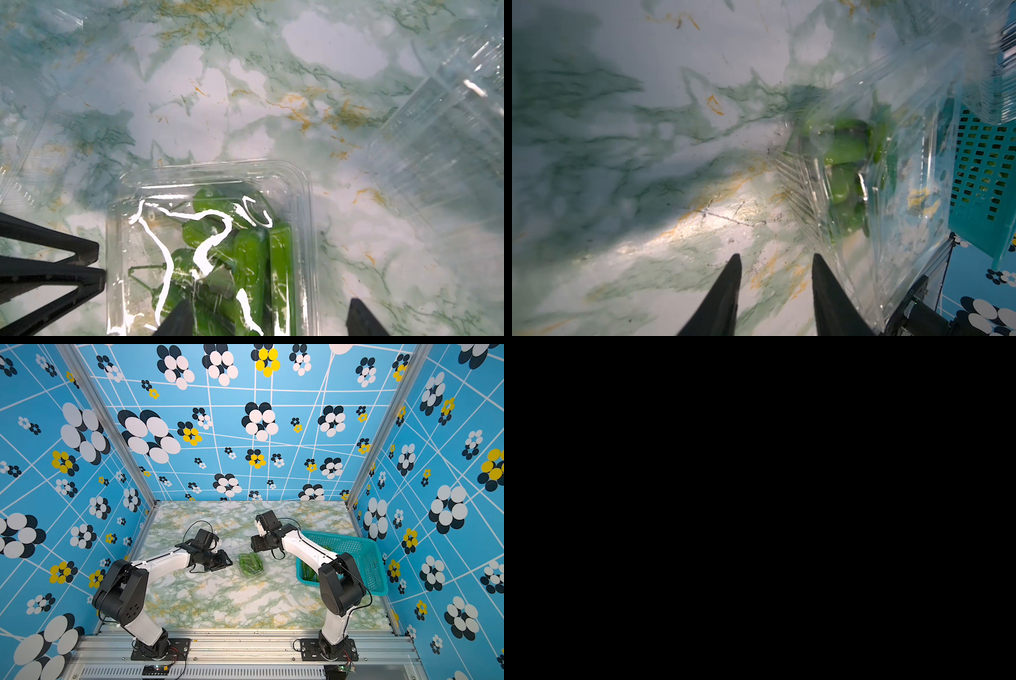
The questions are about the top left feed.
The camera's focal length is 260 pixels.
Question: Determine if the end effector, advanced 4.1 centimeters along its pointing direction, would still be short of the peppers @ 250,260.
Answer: Yes.

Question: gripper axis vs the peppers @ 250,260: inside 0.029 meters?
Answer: No.

